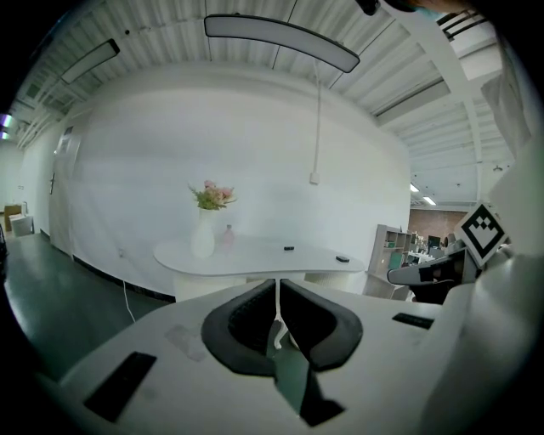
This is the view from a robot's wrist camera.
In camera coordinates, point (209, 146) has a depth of 87.3 cm.
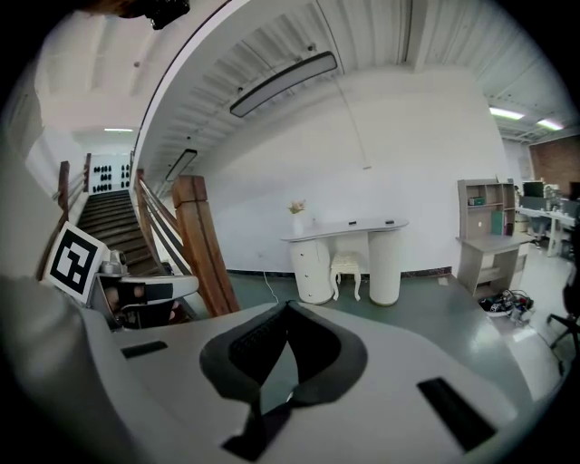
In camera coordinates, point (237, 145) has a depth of 193.1 cm.
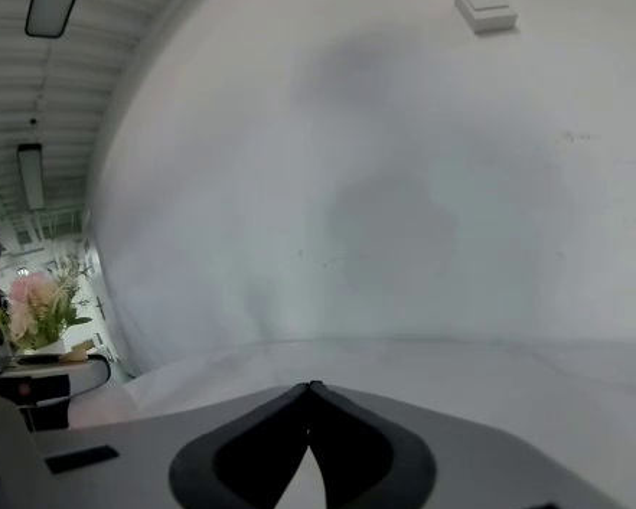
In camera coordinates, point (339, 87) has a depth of 37.8 cm.
